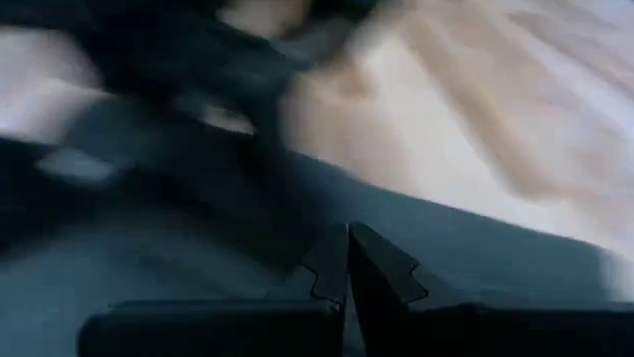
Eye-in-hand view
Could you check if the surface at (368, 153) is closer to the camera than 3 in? no
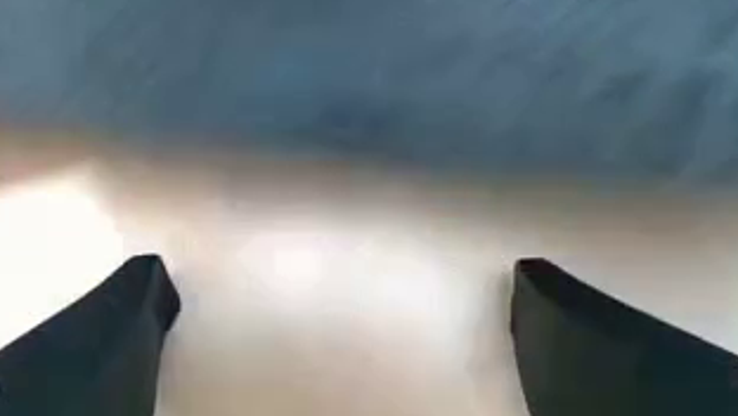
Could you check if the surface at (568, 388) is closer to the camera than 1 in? no
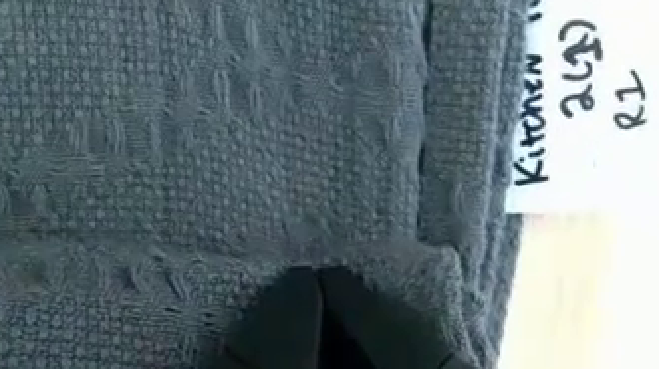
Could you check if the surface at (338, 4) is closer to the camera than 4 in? no
